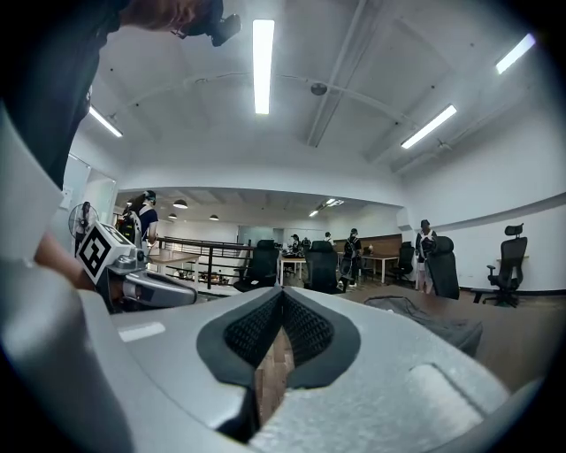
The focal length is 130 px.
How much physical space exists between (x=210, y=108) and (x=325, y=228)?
455.5cm

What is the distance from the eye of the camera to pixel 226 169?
2.375m

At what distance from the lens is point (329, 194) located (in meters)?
2.586

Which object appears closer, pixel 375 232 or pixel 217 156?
pixel 217 156

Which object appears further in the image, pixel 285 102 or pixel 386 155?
pixel 386 155

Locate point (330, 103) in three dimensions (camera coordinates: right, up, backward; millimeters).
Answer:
(765, 1910, -1691)

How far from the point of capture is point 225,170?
236.9 centimetres

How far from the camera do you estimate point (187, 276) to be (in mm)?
2357

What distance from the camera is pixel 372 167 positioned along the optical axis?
2.851m

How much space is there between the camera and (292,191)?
2487mm

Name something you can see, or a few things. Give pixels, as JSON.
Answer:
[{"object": "backpack", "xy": [425, 318]}]

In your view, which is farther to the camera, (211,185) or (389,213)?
(389,213)

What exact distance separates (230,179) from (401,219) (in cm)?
416.7

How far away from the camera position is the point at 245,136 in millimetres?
2513

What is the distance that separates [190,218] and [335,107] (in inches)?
197.75

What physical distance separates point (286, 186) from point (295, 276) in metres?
2.734

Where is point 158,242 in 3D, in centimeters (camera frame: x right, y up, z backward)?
(-248.3, -42.7, -208.8)

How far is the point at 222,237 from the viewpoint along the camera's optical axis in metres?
4.147
